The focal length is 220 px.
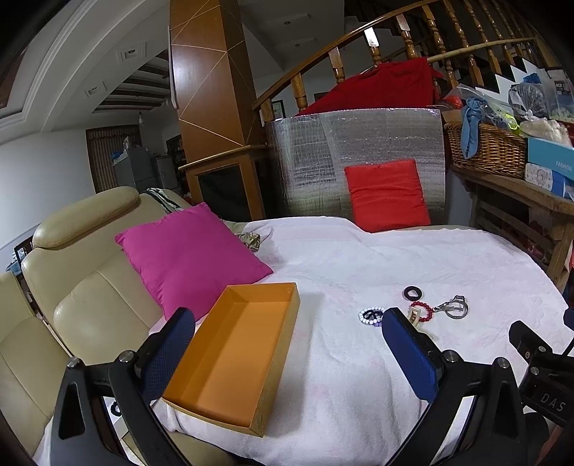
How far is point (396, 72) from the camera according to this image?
0.825m

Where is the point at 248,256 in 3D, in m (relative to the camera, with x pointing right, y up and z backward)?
(-0.130, -0.034, -0.731)

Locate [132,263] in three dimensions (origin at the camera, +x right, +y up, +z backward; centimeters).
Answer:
(-45.8, -5.1, -54.0)

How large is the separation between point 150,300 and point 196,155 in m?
0.837

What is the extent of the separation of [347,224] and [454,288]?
520 mm

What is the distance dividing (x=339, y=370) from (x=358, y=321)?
0.456 feet

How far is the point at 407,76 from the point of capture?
2.690 ft

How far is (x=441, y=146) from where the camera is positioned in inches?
35.67

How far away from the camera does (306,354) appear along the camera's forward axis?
40.2 centimetres

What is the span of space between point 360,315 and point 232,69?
4.077 feet

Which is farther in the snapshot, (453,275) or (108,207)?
(108,207)

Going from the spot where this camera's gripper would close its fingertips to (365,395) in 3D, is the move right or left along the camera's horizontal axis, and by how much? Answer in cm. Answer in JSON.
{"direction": "right", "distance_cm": 13.2}

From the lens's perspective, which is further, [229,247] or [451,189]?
[451,189]

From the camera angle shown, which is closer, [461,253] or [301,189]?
[461,253]

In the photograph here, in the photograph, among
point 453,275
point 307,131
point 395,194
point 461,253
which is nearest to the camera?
point 453,275

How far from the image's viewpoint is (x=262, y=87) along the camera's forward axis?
11.927 ft

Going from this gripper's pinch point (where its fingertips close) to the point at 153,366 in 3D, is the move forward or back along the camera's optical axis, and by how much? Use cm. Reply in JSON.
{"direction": "back", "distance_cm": 6.3}

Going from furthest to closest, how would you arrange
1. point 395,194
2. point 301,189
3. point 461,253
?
point 301,189 → point 395,194 → point 461,253

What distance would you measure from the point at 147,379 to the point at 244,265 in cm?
64.4

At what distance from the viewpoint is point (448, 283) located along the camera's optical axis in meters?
0.469

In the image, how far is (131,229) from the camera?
58.0 cm

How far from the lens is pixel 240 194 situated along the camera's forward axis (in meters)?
1.126

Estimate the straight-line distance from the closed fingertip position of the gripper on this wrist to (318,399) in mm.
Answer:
290

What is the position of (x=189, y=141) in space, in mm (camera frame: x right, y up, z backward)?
(-536, 578, -1040)

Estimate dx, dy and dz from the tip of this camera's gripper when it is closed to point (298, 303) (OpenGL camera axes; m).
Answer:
(0.029, -0.108, -0.402)

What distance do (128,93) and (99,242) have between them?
12.636ft

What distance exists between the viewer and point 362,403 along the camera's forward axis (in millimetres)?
279
